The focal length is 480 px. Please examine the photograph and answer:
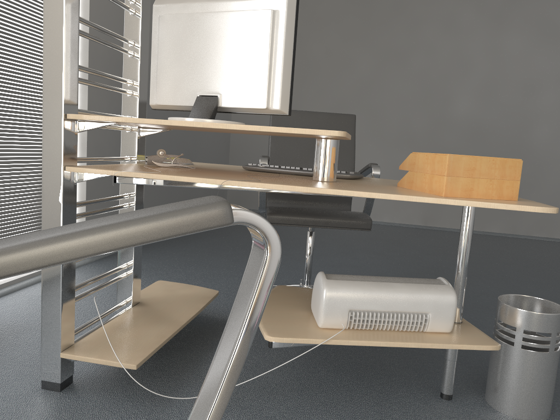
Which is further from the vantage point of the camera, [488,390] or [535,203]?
[488,390]

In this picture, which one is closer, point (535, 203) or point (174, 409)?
point (535, 203)

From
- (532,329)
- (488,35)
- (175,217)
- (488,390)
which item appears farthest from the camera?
(488,35)

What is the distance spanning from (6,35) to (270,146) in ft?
4.70

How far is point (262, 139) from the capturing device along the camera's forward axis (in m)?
5.99

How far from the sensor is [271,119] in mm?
2705

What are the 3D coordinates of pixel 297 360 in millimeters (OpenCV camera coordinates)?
(68, 598, 1926)

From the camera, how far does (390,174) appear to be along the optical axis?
574 centimetres

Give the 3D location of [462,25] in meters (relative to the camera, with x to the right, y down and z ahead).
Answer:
(2.04, -2.06, 5.41)

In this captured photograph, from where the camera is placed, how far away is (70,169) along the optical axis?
4.81 ft

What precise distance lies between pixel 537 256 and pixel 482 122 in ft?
5.76

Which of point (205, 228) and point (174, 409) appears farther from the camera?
point (174, 409)

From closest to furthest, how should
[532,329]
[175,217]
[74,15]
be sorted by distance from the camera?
[175,217] → [74,15] → [532,329]

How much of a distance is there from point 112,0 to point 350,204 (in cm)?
158

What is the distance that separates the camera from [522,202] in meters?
1.31

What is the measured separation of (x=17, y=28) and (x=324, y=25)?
3.91 metres

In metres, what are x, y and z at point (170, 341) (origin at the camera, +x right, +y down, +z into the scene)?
(-0.46, 0.55, 2.02)

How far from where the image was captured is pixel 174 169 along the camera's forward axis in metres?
1.66

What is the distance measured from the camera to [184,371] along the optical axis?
5.81ft

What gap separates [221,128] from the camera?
1.36 metres

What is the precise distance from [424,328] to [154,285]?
131 centimetres

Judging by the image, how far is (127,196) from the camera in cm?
193

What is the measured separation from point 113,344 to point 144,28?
3.91 ft
